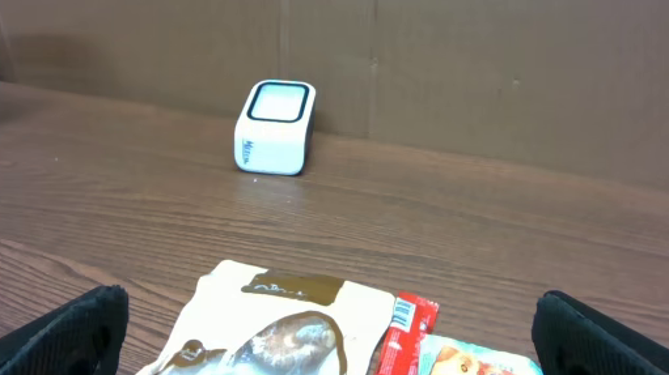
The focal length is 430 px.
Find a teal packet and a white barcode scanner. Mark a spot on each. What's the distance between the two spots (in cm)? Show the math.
Teal packet: at (462, 366), depth ≈ 23.7 cm
White barcode scanner: at (274, 130), depth ≈ 51.6 cm
Gap across the image ≈ 20.7 cm
Depth gap = 51.6 - 23.7 = 27.9 cm
Straight-line distance = sqrt(gap across the image^2 + depth gap^2) = sqrt(20.7^2 + 27.9^2) = 34.7 cm
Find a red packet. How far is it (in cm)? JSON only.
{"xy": [416, 311], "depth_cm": 32.7}
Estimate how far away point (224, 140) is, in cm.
62.7
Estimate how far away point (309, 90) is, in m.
0.570
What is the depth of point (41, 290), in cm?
34.3
